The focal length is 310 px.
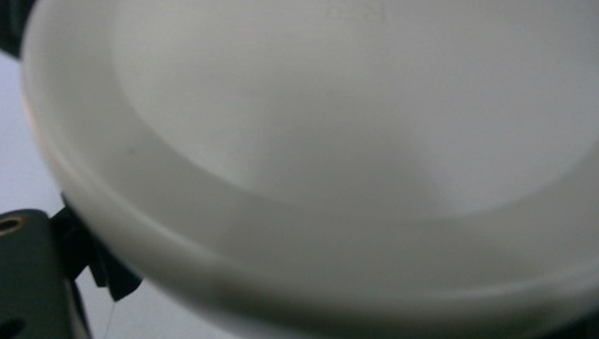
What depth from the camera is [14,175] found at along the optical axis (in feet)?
0.759

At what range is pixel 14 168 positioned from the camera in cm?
23.4

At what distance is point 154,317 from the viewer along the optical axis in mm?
188

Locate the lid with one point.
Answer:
[318,141]

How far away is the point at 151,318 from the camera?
0.188 metres

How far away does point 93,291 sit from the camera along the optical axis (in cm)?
19.4
